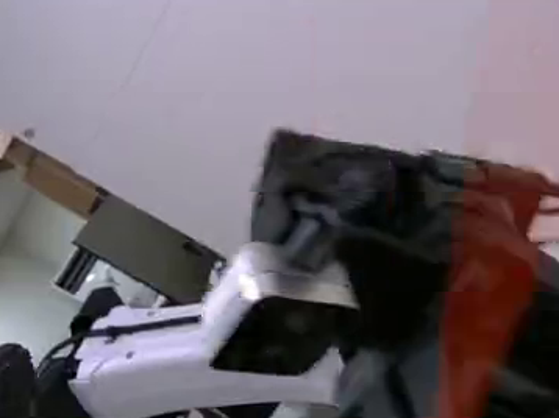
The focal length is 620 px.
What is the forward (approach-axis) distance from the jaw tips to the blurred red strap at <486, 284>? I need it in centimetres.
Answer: 9.1 centimetres more.
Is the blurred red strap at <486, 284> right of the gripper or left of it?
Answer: right
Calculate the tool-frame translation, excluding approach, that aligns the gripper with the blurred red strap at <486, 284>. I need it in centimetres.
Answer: It's 5.5 centimetres right and 5.4 centimetres down in the gripper's frame.
